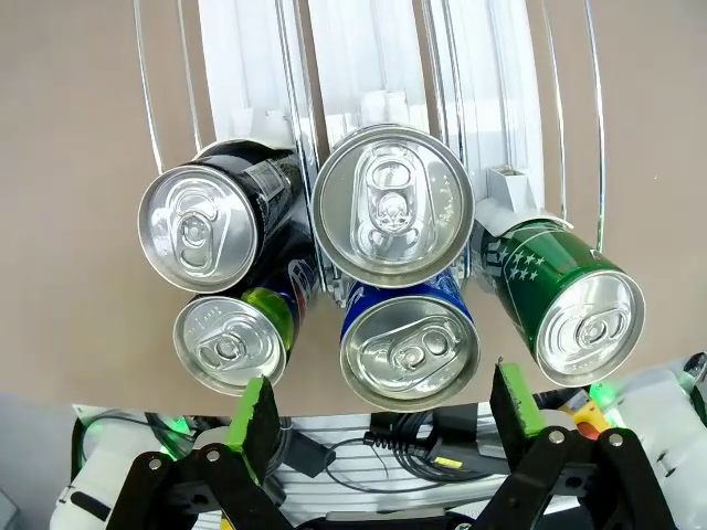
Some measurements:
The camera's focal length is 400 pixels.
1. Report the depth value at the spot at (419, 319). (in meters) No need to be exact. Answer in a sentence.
The distance between the lens and the spot at (419, 319) is 0.14m.
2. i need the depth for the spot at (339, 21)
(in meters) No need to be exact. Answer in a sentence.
Looking through the camera, the spot at (339, 21) is about 0.22m away.
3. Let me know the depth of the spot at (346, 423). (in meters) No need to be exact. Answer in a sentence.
The range from the camera to the spot at (346, 423) is 0.52m.
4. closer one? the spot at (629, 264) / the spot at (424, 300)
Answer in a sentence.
Between the spot at (629, 264) and the spot at (424, 300), the one more in the foreground is the spot at (424, 300).
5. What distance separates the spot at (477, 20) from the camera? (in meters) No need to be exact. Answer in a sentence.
The spot at (477, 20) is at a depth of 0.21m.
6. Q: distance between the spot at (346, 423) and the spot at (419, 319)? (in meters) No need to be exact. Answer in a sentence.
Measured point to point, the spot at (346, 423) and the spot at (419, 319) are 0.43m apart.
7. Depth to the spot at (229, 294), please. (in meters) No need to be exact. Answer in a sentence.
The z-distance from the camera to the spot at (229, 294) is 0.16m.
